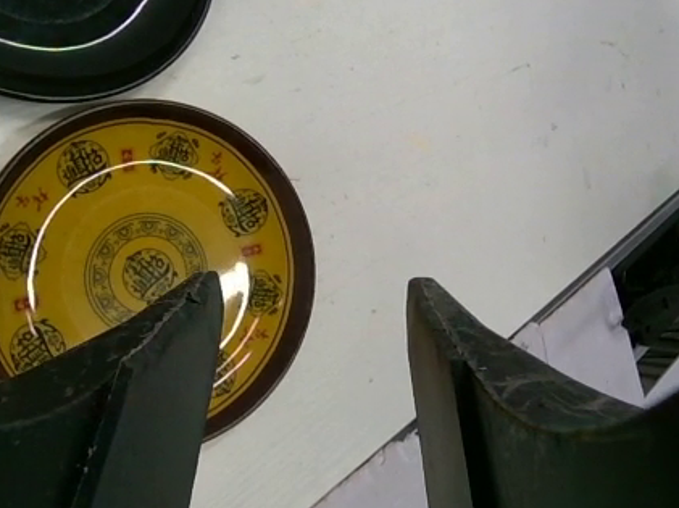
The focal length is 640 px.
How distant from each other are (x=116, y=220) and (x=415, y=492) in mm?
227

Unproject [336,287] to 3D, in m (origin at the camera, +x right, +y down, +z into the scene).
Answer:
(-0.002, 0.018, 0.341)

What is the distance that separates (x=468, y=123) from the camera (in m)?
0.399

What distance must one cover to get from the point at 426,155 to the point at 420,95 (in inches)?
1.42

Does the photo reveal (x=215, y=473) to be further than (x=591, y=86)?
No

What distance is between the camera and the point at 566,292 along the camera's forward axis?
45.5 cm

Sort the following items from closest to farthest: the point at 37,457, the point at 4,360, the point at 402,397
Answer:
the point at 37,457 < the point at 4,360 < the point at 402,397

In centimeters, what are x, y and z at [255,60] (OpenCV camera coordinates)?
(-4.2, -9.8, 31.5)

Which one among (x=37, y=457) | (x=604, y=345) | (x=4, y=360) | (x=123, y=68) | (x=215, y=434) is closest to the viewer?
(x=37, y=457)

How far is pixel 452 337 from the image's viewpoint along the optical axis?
0.102 m

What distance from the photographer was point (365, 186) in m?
0.353

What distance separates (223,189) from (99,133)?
0.063 meters

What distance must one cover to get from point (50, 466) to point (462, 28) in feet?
1.273

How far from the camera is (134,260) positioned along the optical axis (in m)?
0.278

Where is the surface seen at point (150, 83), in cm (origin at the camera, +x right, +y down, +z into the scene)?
(-8.6, -7.8, 28.5)

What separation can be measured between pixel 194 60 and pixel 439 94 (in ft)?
0.520

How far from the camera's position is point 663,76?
53.2 cm

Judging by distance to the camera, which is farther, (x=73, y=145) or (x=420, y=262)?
(x=420, y=262)

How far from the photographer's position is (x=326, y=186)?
338mm

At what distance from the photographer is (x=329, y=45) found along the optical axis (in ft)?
1.116

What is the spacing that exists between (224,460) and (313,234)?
0.390 ft

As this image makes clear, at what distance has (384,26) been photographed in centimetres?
36.2
